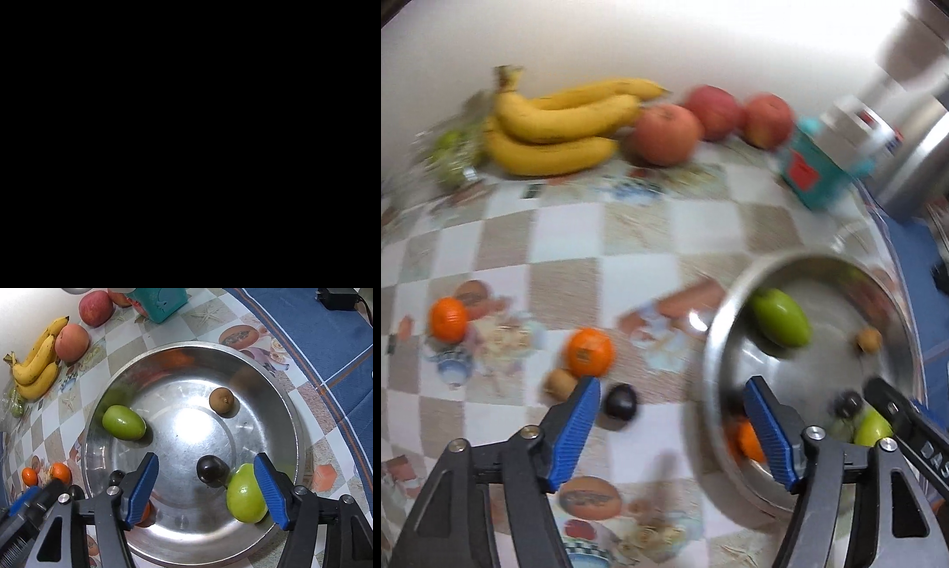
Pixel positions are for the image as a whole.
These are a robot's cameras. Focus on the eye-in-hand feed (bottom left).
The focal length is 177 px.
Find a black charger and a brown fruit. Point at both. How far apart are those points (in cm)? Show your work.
Black charger: pixel (335, 295), depth ≈ 17.3 cm
Brown fruit: pixel (221, 399), depth ≈ 16.8 cm
Gap across the image ≈ 25.1 cm
Depth gap = 17.3 - 16.8 = 0.5 cm
Total distance = √(gap across the image² + depth gap²) = √(25.1² + 0.5²) = 25.1 cm
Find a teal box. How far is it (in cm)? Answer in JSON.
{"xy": [159, 289], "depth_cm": 19.2}
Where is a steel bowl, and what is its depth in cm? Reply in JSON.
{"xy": [269, 423], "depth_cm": 16.5}
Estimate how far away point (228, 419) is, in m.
0.18
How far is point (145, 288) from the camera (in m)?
0.18
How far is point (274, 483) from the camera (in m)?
0.08
